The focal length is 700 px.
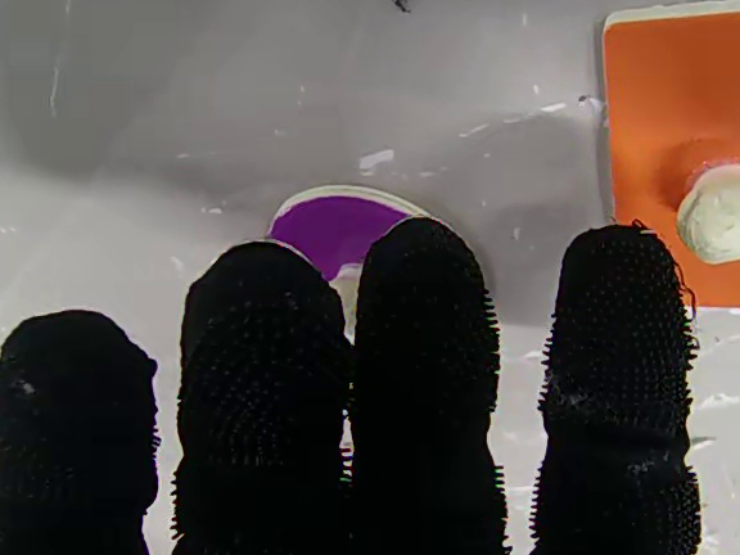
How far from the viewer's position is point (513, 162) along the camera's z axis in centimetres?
11.6

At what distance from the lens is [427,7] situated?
10.2 centimetres

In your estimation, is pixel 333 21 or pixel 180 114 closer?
pixel 333 21

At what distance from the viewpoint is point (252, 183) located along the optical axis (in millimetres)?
138

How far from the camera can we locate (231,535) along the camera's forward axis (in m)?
0.08

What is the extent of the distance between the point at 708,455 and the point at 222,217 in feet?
0.40

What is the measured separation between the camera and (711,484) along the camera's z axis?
16.7cm

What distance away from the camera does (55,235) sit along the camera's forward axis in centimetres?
17.2

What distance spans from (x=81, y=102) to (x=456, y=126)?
71 mm

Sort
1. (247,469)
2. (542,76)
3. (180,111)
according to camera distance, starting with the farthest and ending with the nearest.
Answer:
(180,111)
(542,76)
(247,469)

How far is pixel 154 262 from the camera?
168 mm

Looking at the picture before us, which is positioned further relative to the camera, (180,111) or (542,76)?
(180,111)

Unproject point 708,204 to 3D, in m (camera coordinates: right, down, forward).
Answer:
(0.048, -0.010, 0.098)

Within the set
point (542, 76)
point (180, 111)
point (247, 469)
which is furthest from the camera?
point (180, 111)

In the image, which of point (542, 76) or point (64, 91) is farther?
point (64, 91)

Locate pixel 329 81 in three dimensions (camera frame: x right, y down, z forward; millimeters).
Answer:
(-6, -31, 116)

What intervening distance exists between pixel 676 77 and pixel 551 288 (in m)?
0.05

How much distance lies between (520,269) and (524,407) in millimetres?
47

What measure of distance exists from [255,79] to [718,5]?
2.76 inches

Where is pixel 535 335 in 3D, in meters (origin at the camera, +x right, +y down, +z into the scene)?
(0.035, 0.013, 0.146)

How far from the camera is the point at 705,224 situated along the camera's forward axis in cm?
9.8

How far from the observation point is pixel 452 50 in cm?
10.6
